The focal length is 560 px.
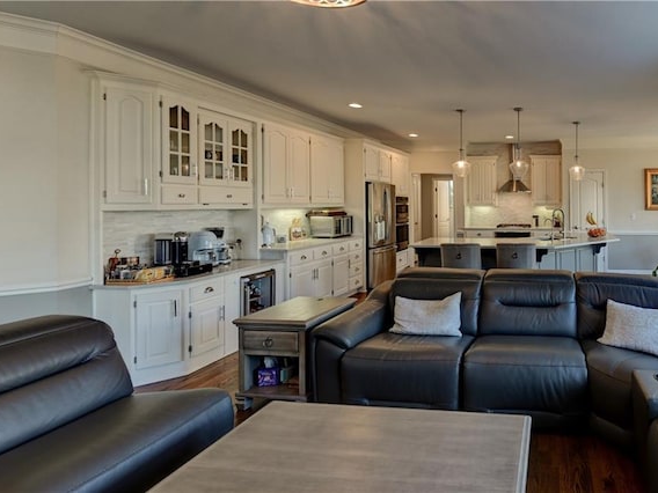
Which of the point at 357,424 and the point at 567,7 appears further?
the point at 567,7

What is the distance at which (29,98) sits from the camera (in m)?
3.93

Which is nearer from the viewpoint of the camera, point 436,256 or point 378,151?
point 436,256

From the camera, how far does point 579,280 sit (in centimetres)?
409

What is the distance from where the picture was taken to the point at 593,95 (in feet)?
21.8

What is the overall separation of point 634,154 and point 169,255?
9.69m

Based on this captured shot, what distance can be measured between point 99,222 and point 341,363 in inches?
87.7

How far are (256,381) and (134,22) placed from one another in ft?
8.70

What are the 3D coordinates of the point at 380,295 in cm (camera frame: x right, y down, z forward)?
(41, 39, 451)

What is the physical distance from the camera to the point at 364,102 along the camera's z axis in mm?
6903

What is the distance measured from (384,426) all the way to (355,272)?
6.52m

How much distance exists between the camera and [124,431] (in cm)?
222

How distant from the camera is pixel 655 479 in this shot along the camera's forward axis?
7.76ft

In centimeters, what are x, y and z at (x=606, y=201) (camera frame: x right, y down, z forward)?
(549, -88, 1115)

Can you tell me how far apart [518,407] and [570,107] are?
5320 mm

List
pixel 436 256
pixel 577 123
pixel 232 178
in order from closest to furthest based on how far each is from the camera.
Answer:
1. pixel 232 178
2. pixel 436 256
3. pixel 577 123

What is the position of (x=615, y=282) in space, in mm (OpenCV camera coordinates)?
(2012, 256, 3953)

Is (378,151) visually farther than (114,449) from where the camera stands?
Yes

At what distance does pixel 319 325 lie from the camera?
382 cm

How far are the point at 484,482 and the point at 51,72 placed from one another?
389 cm

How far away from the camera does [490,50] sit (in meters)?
4.66

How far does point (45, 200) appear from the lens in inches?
157

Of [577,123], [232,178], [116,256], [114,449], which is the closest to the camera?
[114,449]
